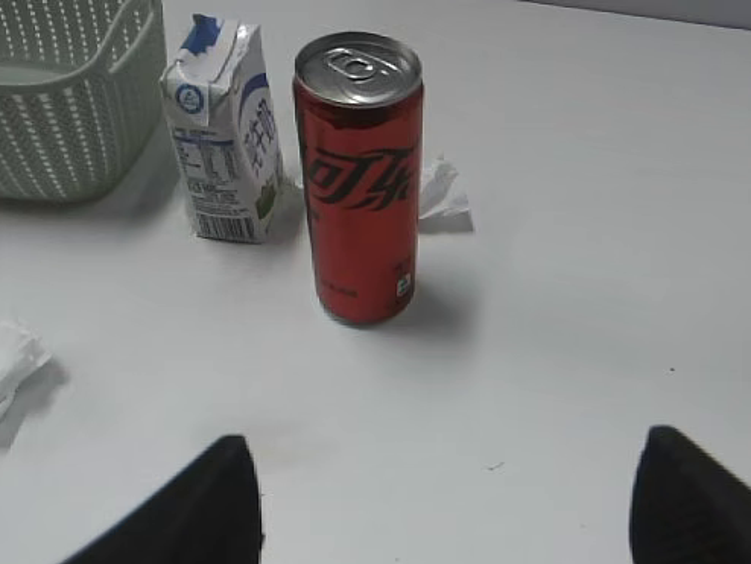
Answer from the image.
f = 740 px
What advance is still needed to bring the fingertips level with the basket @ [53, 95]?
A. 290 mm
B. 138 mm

A

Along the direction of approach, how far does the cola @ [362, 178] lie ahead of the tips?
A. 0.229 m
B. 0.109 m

A

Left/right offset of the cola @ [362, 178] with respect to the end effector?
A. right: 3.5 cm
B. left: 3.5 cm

B

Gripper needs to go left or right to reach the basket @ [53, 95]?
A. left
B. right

A

